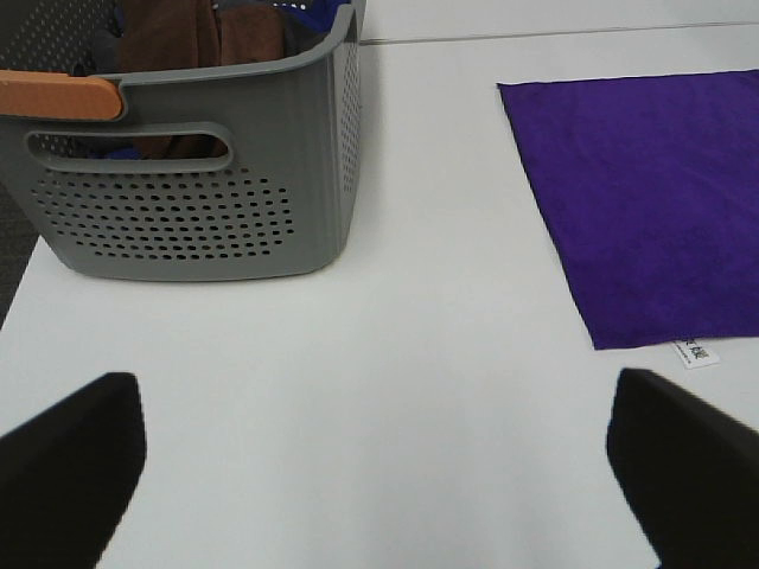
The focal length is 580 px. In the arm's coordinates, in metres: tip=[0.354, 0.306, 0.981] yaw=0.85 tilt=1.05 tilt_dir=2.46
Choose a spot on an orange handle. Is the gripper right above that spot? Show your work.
Orange handle: pixel (58, 96)
Spot straight below the gripper: below the picture
Offset right in the picture ≈ -0.169 m
Offset up in the picture ≈ 0.209 m
Picture right, in the arm's axes = (cos(yaw), sin(yaw)) = (cos(0.85), sin(0.85)) = (0.660, 0.751)
Picture up, in the arm's axes = (-sin(yaw), cos(yaw)) = (-0.751, 0.660)
Move = offset right · picture right + offset up · picture up = -0.169 · (0.660, 0.751) + 0.209 · (-0.751, 0.660) = (-0.268, 0.011) m
New position = tip + move = (0.354, 0.306) + (-0.268, 0.011) = (0.086, 0.317) m
Distance to move = √((-0.268)² + 0.011²) = 0.268 m
Lined up (within 0.02 m)? 0.268 ≥ 0.02, so no
